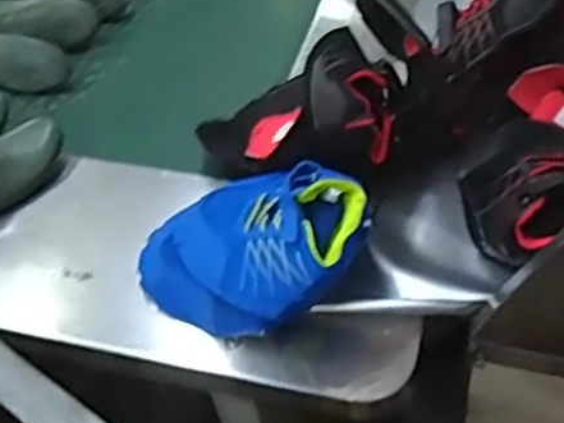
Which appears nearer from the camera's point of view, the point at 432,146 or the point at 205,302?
the point at 205,302

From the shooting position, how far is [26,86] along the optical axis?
1108mm

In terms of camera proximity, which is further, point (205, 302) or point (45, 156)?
point (45, 156)

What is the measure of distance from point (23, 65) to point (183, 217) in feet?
1.33

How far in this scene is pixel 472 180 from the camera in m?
0.80

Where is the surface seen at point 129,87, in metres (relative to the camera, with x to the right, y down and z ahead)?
(-0.210, -0.172, 1.107)

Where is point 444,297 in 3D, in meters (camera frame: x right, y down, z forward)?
(0.157, 0.083, 0.764)

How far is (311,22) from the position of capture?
1.15m

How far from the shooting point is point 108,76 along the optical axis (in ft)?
3.71

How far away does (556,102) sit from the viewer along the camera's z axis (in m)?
0.88

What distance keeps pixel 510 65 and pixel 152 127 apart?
1.552 ft

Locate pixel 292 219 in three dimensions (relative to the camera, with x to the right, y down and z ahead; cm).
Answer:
(1.0, 0.7, 75.6)

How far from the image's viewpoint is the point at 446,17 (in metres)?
0.98

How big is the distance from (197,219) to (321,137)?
0.509ft

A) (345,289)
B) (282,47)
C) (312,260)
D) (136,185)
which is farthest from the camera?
(282,47)

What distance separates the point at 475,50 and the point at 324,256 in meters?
0.35

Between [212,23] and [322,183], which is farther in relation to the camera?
[212,23]

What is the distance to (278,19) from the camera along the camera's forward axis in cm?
115.7

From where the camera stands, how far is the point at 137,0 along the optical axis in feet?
4.16

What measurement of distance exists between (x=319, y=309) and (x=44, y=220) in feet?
1.16

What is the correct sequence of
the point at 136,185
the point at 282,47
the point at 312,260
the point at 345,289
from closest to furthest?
the point at 312,260 → the point at 345,289 → the point at 136,185 → the point at 282,47

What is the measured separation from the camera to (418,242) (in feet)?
2.77

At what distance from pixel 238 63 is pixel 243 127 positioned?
7.11 inches
